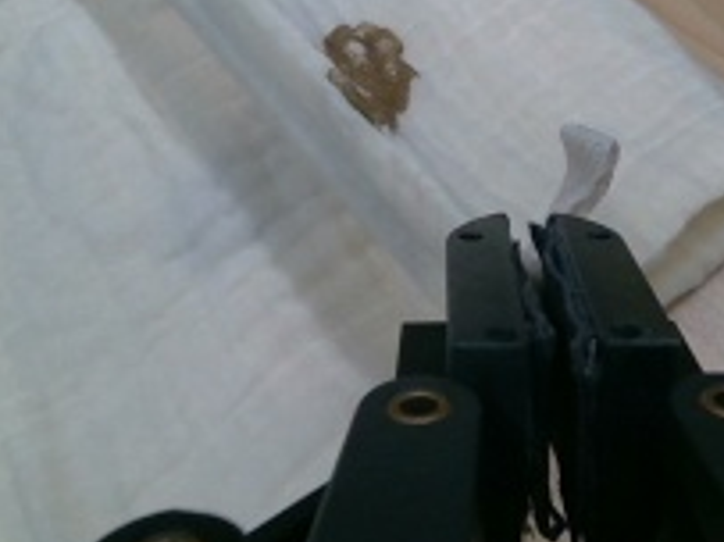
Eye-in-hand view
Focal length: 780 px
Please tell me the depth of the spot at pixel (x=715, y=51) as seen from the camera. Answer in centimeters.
16.8
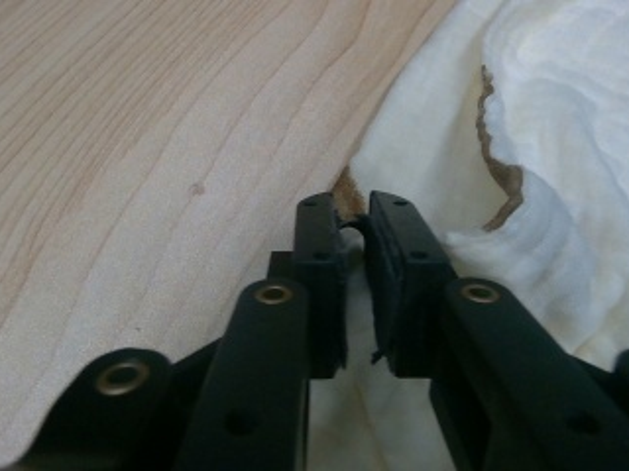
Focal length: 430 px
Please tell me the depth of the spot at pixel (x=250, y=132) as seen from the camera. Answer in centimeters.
12.9
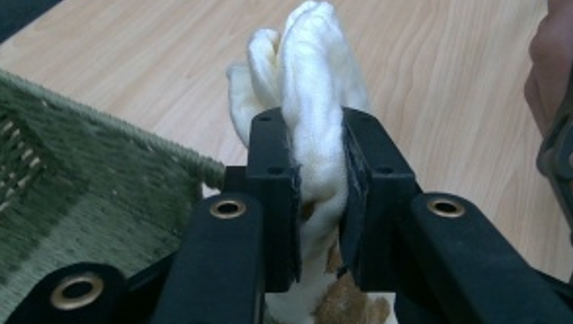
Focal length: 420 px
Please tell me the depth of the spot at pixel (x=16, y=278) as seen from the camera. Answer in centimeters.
27.3
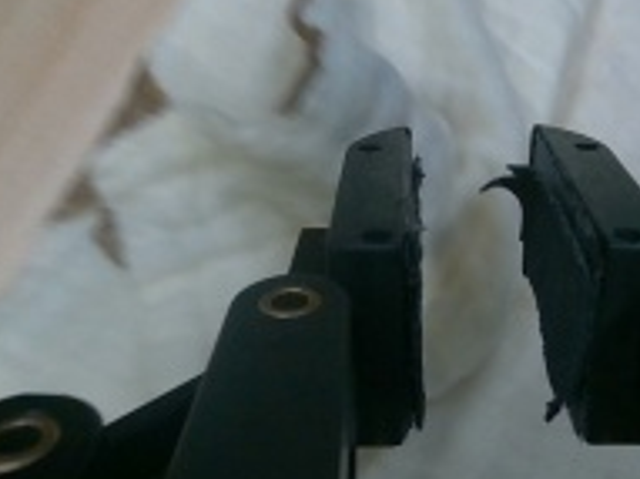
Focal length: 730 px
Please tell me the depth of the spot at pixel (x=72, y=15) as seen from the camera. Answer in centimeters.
15.7
